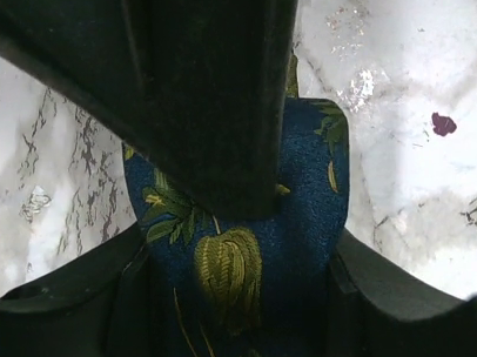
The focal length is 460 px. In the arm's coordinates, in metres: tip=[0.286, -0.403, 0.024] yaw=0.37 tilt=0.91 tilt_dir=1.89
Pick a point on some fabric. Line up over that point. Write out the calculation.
Fabric: pixel (239, 287)
Spot straight below the gripper: (247, 212)
Gap right in the picture ≈ -0.002 m
Gap up in the picture ≈ -0.012 m
Picture right, in the arm's axes = (cos(yaw), sin(yaw)) = (cos(0.37), sin(0.37)) = (0.932, 0.362)
Picture up, in the arm's axes = (-sin(yaw), cos(yaw)) = (-0.362, 0.932)
Move = gap right · picture right + gap up · picture up = -0.002 · (0.932, 0.362) + (-0.012) · (-0.362, 0.932) = (0.002, -0.012) m
Target = tip + move = (0.286, -0.403) + (0.002, -0.012) = (0.288, -0.415) m
Distance to move = √(0.002² + (-0.012)²) = 0.012 m
Lined up already (within 0.02 m)? 0.012 < 0.02, so yes
